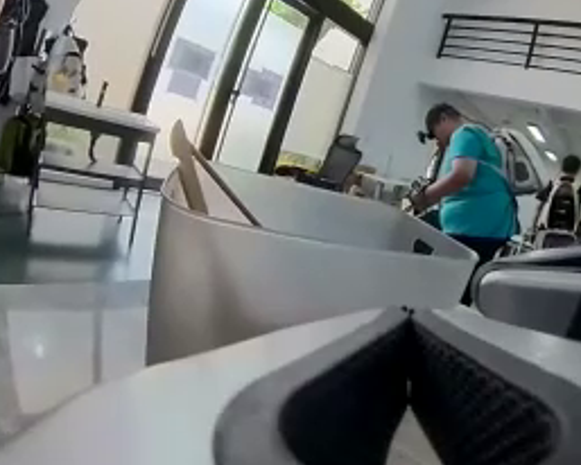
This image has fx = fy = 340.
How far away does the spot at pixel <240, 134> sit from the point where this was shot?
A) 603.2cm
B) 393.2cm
B)

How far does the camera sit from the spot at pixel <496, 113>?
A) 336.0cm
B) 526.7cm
B)

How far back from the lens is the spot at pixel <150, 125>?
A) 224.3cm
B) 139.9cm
A)

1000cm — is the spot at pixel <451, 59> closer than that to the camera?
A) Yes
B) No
A)

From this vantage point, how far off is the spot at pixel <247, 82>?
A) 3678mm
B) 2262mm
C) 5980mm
A)

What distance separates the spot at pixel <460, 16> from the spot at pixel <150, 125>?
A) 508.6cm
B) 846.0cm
A)

